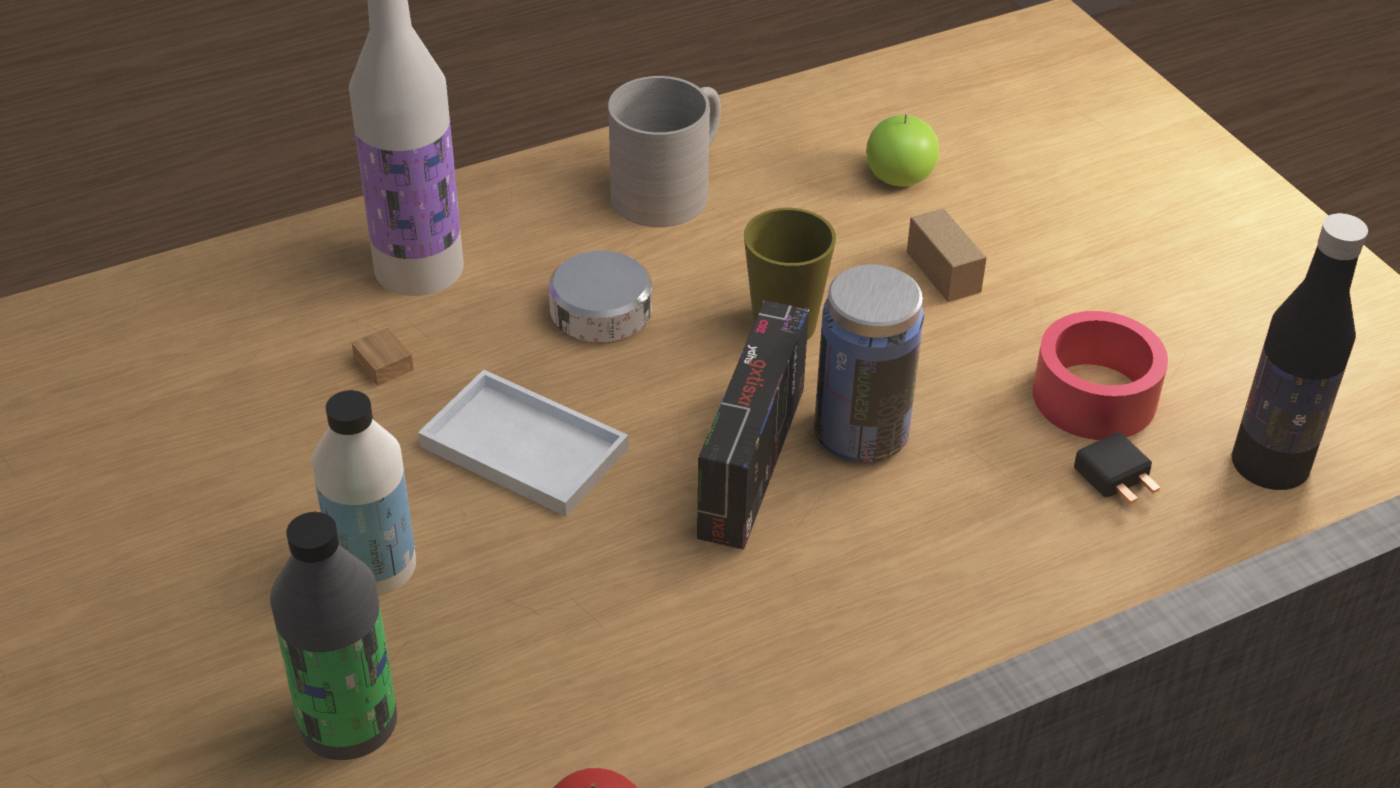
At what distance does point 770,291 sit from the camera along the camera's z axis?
1.497 metres

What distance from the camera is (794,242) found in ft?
5.044

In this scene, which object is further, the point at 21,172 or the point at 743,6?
the point at 743,6

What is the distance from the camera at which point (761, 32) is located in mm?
3402

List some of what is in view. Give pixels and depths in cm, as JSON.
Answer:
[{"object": "bottle", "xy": [365, 489], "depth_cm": 126.9}, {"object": "tray", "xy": [524, 442], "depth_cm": 145.3}]

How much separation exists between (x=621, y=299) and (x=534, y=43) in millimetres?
1934

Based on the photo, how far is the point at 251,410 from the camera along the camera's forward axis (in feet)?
4.855

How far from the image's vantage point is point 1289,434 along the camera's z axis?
1.390 metres

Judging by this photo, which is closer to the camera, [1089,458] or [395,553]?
[395,553]

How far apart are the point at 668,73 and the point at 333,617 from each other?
2.271 meters

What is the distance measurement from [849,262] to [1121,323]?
24.8 centimetres

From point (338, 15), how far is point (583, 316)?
2085 millimetres

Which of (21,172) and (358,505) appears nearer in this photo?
(358,505)

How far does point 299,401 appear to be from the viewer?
148.8 centimetres

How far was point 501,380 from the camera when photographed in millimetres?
1486

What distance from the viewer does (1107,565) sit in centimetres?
137.3

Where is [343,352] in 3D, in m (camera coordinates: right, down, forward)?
(-0.290, -0.034, 1.530)

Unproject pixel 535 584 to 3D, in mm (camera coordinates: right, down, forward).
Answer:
(-118, 137, 1354)
